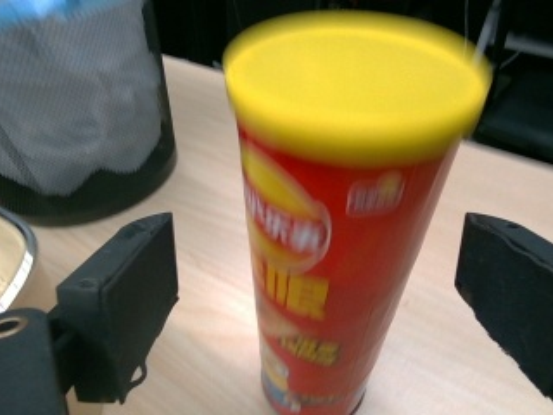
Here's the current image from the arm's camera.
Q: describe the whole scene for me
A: A slightly blurry red snack tube with a yellow top stands on a pale wooden tabletop, with a black gripper jaw on either side. Behind it on the left is a dark mesh bin with a greyish liner, and part of a round, light-coloured container shows at the left edge. The background at the top is mostly dark.
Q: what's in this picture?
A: A red Lay's chip canister with a yellow lid stands on a light wood surface between two black gripper jaws.
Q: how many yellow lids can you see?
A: just one
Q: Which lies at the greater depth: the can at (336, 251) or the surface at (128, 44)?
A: The surface at (128, 44)
